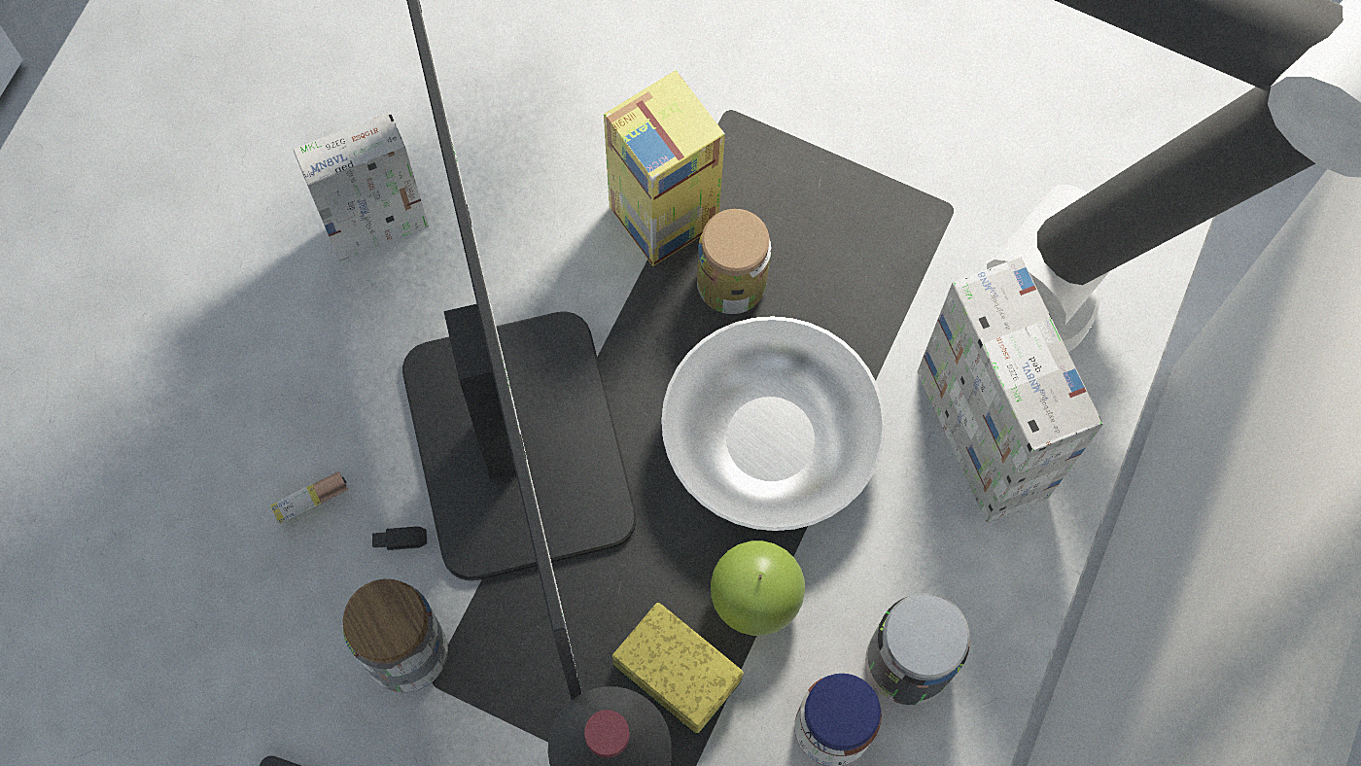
| the battery located at (309, 497) depth estimate | 1.64 metres |
| farther target (the box located at (663, 166), the surface at (1262, 361)) | the surface at (1262, 361) |
| straight-line distance the surface at (1262, 361) to the box located at (663, 166) | 0.78 metres |
| the monitor located at (546, 417) depth value | 1.67 metres |
